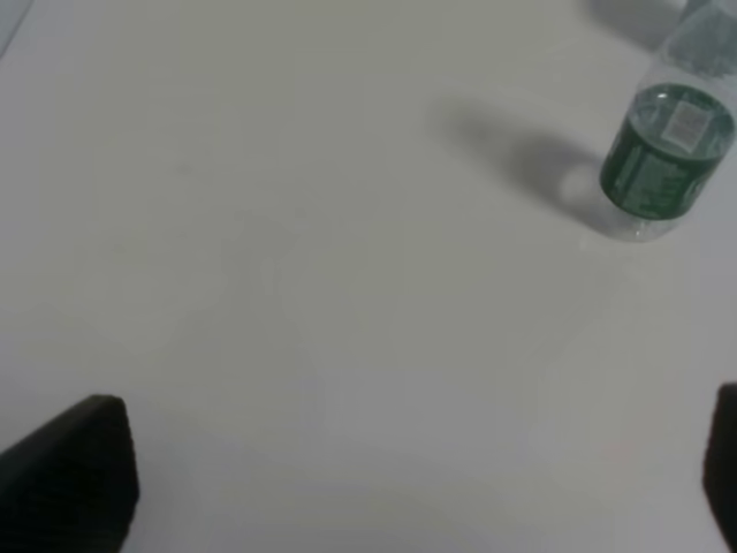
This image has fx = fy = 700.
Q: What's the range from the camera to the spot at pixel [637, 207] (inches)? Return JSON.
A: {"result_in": 14.9}
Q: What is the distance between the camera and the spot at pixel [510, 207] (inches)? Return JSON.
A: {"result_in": 16.2}
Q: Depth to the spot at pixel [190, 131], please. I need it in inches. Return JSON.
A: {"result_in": 16.9}
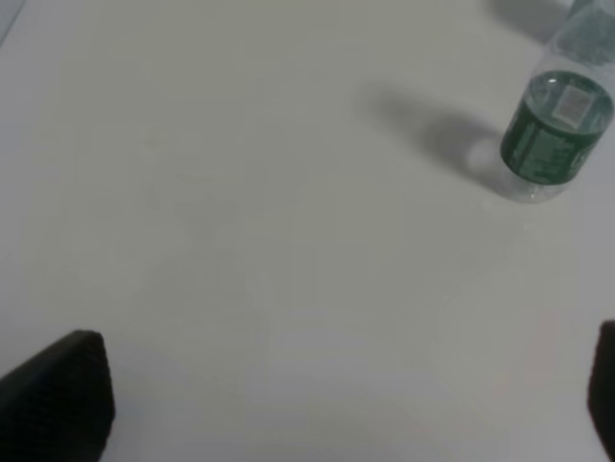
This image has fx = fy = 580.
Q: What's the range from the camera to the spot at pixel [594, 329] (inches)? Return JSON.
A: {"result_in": 13.5}
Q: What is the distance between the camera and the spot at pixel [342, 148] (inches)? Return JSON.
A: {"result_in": 16.6}
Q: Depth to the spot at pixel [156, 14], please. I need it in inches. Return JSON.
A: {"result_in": 19.9}
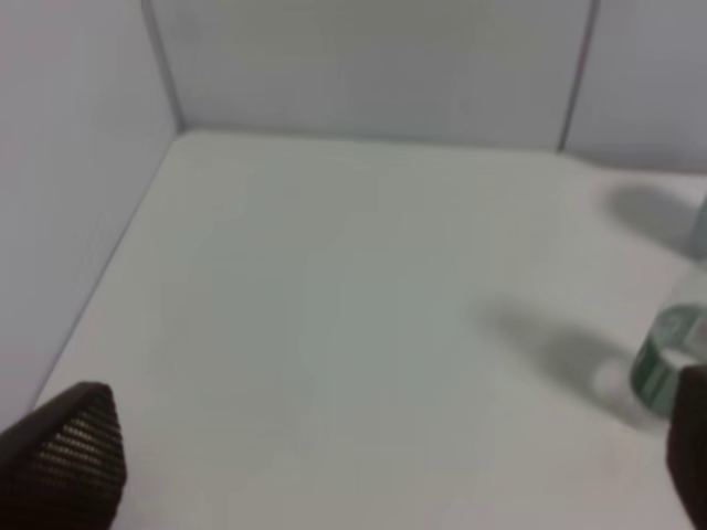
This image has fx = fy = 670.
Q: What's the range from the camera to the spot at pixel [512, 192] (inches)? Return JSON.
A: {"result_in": 25.6}
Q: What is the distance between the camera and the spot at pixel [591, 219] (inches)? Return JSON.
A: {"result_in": 24.4}
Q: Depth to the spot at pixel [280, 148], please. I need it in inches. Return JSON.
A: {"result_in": 27.7}
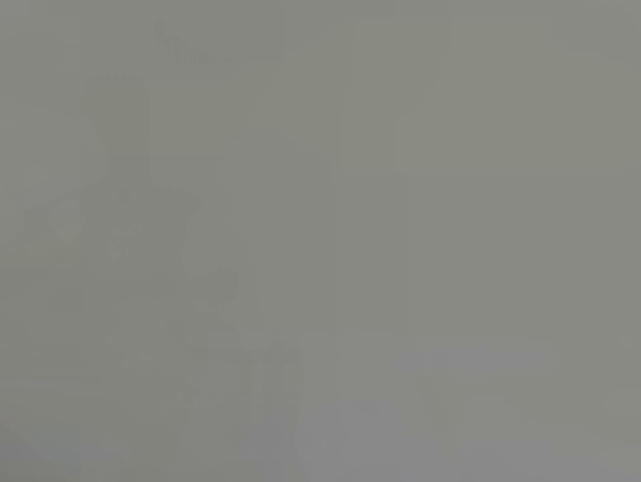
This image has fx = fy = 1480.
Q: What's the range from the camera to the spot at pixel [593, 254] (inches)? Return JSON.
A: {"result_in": 13.8}
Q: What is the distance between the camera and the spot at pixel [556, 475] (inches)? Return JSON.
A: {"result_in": 12.5}
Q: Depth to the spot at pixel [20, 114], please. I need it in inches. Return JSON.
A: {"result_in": 14.5}
